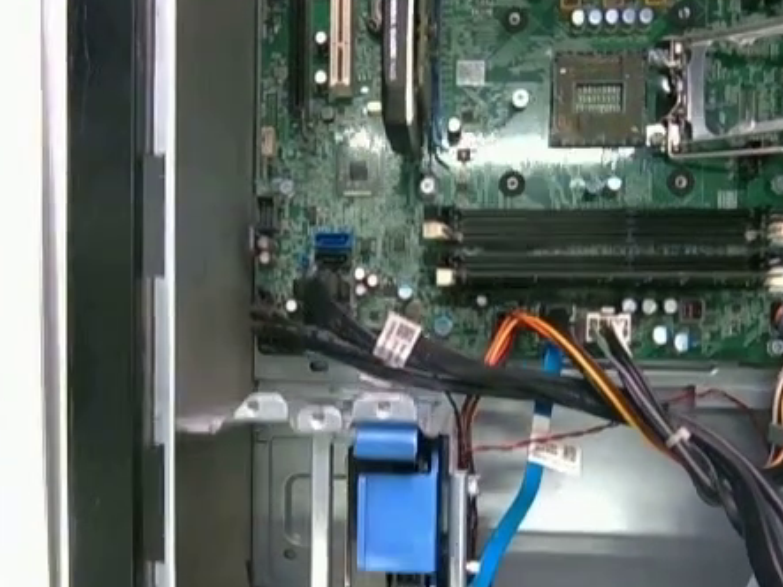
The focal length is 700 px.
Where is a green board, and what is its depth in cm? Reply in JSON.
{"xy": [327, 168], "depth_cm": 33.2}
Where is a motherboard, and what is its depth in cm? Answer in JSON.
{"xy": [474, 156], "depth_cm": 32.5}
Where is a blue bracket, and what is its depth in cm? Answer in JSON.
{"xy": [395, 462], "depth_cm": 19.3}
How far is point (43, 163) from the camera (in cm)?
36.9
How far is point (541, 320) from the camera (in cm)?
28.9
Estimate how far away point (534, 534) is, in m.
0.35
